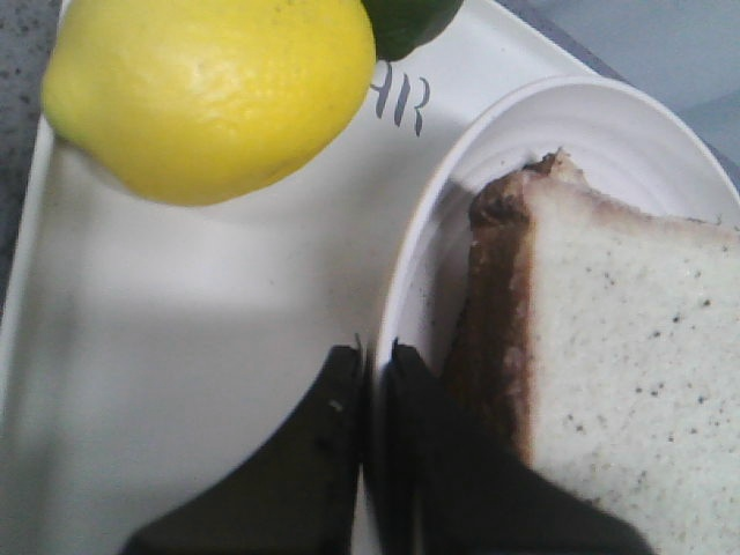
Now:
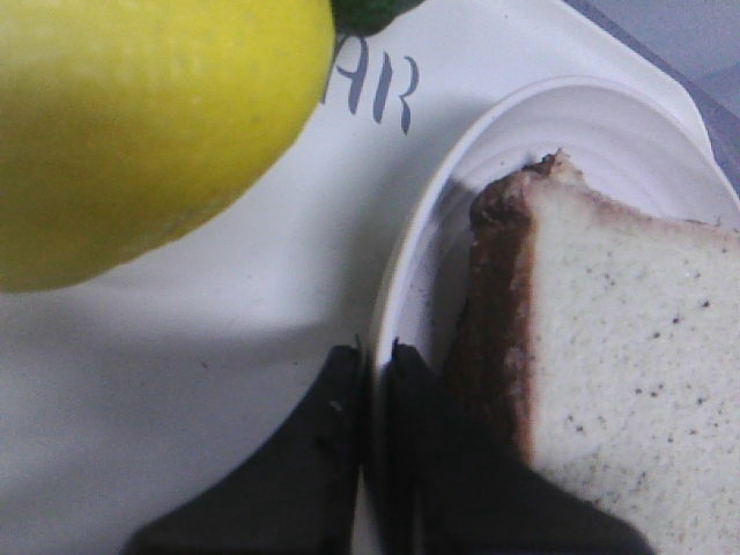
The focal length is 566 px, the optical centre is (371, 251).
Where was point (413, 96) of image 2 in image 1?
[425, 108]
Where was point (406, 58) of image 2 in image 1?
[421, 79]
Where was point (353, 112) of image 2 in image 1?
[379, 117]
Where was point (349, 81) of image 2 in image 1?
[377, 93]
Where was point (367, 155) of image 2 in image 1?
[388, 149]
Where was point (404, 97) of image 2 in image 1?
[418, 108]
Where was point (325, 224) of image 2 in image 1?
[355, 196]
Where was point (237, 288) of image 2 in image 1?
[294, 233]
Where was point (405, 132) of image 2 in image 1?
[417, 134]
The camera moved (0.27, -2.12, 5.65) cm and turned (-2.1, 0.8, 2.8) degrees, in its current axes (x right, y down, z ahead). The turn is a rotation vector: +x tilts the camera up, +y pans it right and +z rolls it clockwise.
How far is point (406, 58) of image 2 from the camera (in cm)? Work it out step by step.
Match in image 1: (421, 79)
Lens distortion: small
Corrected for the turn = (421, 79) rotated by (2.1, -0.8, -2.8) degrees = (405, 54)
Disparity in y = 54 - 58 = -4 px, too small to triangulate
Depth by eye ≈ 20.0 cm
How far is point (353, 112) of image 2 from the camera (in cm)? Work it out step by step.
Match in image 1: (379, 117)
Lens distortion: small
Corrected for the turn = (379, 117) rotated by (2.1, -0.8, -2.8) degrees = (364, 95)
Disparity in y = 95 - 112 = -17 px
Pixels from centre = 95 - 251 = -156 px
Depth = (focal length · move down - pixels from centre · move ahead) / disparity = (566 · (-2.12) - (-156) · 5.65) / (-17) = (-1199.92 - (-881.4)) / (-17) = -318.52 / (-17) = 18.7 cm
